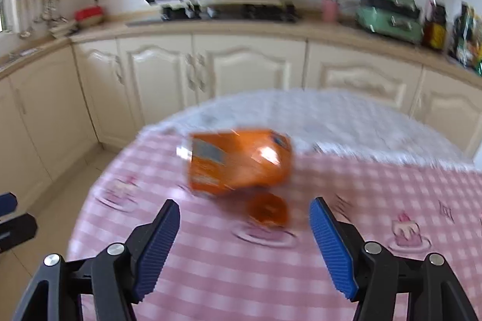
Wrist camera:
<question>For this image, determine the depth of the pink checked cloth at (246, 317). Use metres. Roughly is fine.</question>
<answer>about 0.13 m</answer>
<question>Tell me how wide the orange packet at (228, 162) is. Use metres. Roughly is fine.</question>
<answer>about 0.09 m</answer>
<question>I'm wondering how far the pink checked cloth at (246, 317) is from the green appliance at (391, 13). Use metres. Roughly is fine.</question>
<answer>about 0.92 m</answer>
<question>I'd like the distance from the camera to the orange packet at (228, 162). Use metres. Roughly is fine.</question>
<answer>about 0.22 m</answer>
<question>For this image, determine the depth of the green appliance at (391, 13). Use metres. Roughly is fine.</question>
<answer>about 0.63 m</answer>
